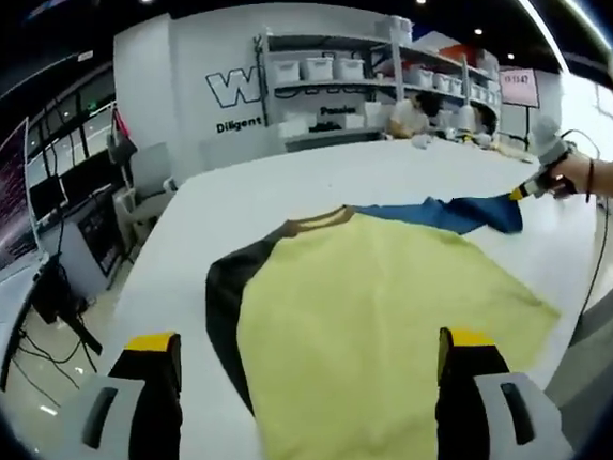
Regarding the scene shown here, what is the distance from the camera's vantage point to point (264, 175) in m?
0.770

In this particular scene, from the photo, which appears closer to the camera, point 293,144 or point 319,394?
point 319,394

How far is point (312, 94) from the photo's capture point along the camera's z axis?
2.493 metres

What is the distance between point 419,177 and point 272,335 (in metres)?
0.608

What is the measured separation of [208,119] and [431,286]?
8.808ft

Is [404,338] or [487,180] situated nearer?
[404,338]

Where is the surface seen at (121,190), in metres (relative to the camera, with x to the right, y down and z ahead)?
(-1.825, -0.390, 1.663)

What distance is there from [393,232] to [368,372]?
24.2cm

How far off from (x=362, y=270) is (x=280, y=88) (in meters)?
2.377

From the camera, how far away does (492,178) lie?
580 mm

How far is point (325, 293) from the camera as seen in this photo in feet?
0.872

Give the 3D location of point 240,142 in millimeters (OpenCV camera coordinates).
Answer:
(-343, -452, 1080)

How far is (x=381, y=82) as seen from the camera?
81.02 inches

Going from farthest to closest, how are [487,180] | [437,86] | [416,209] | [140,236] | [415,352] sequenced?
1. [437,86]
2. [140,236]
3. [487,180]
4. [416,209]
5. [415,352]

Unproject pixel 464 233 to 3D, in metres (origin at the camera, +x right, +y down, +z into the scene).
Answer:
(0.287, 0.006, 0.339)

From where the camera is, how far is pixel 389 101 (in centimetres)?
274.0

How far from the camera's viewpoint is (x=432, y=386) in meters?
0.145

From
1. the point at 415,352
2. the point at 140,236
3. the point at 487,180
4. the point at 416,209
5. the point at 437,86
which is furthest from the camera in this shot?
the point at 437,86

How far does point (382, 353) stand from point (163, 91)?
2649 mm

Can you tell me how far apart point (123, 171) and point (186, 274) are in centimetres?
227.0

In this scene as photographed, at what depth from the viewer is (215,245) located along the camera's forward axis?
40.2 cm

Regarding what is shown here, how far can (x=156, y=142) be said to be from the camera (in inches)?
73.53

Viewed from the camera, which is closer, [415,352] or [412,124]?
[415,352]
